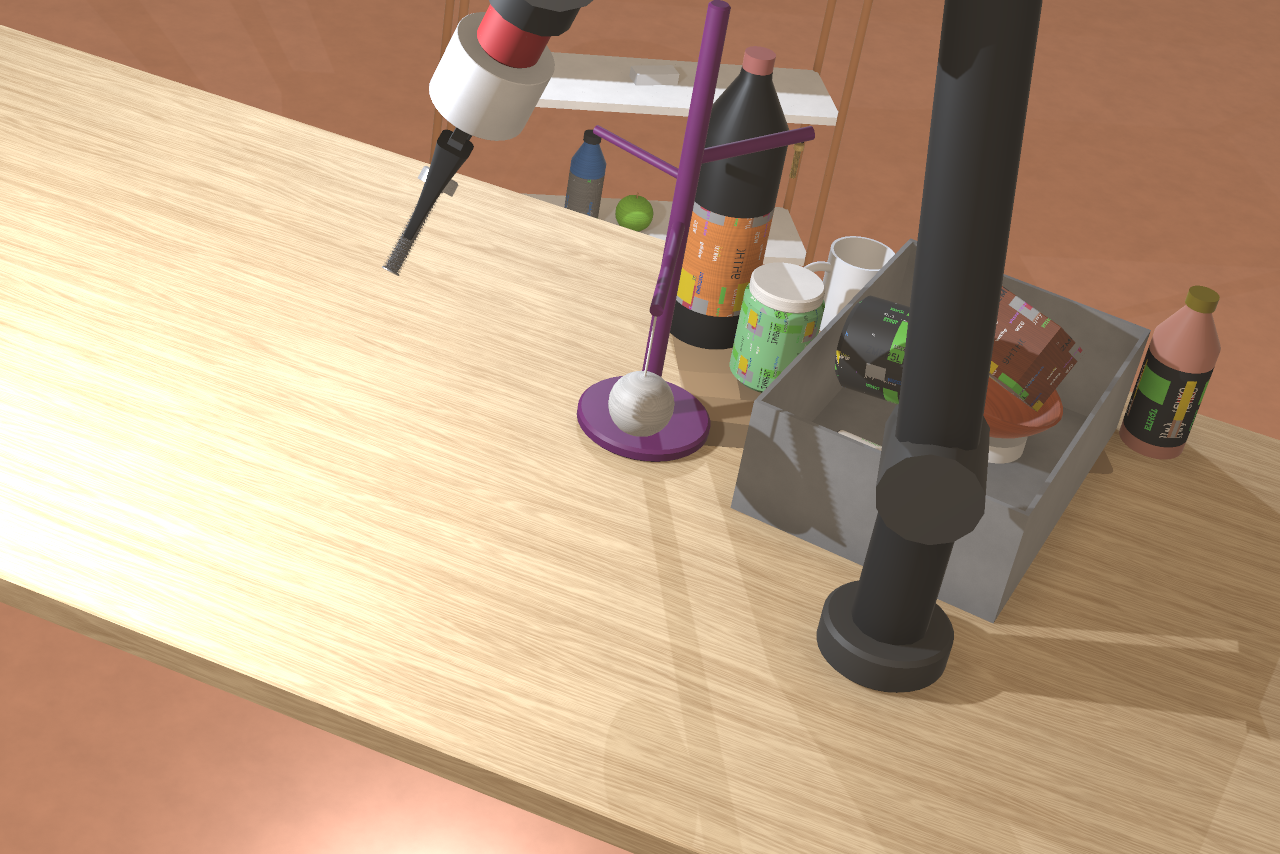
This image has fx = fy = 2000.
(1) Range to the bottle at (731, 208)? I need it in metres. Leave out the unit.
Solution: 1.96
(2) Guess how far the ball at (641, 403) is from the lens. I need it in metres. Leave out the unit.
Solution: 1.69
(3) How much further from the camera does the jar at (775, 322) appear to be than the spot at pixel (943, 406)? I need it in metres. Leave out the unit.
Solution: 0.42
(4) Which is nearer in depth, the spot at pixel (294, 6) or the spot at pixel (1050, 719)?
Solution: spot at pixel (1050, 719)
(5) Taking 1 meter as the threshold, is the spot at pixel (862, 548) beyond it from the camera? Write 1 for yes and 0 for no.
Solution: 1
(6) How much further away from here is the spot at pixel (1019, 479) than the spot at pixel (841, 655)? I need it in metres. Leave out the unit.
Solution: 0.28
(7) please estimate depth for the spot at pixel (821, 467)
I need it in metres. Leave out the unit.
Solution: 1.77
